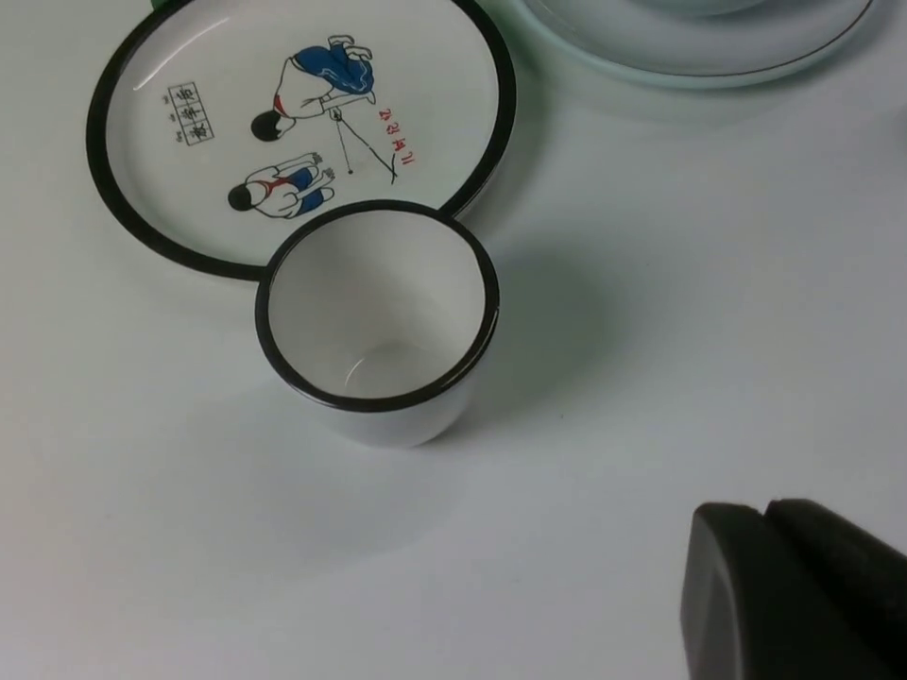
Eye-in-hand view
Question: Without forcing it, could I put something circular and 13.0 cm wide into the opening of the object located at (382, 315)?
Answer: No

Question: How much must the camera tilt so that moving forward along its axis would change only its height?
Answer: 28 deg

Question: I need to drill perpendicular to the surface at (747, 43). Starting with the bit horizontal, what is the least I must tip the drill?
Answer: 86 deg

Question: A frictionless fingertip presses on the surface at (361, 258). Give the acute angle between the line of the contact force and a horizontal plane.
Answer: 13 deg

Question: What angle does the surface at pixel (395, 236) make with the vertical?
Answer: 13 deg

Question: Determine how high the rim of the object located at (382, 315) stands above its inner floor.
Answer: 7.2 cm

